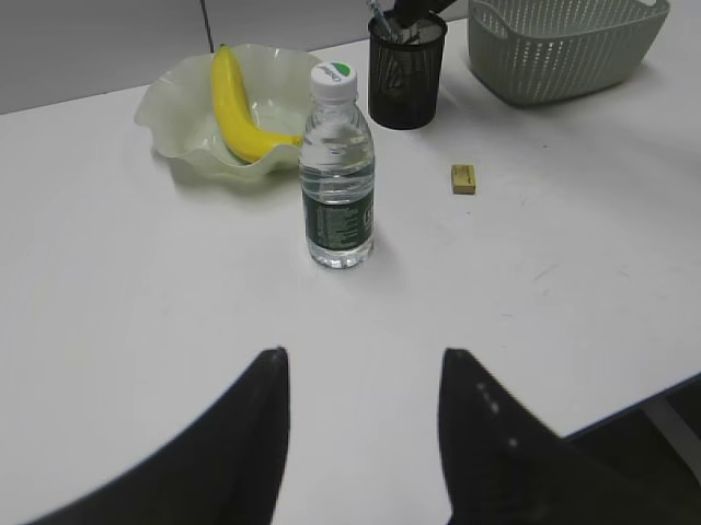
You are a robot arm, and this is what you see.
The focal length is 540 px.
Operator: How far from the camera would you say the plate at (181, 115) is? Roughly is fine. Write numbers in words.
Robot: Twenty-three inches
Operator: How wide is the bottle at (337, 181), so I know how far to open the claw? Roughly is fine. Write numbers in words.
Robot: Two inches
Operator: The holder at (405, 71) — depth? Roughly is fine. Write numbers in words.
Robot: Twenty-two inches
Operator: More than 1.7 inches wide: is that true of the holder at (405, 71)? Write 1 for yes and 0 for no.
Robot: 1
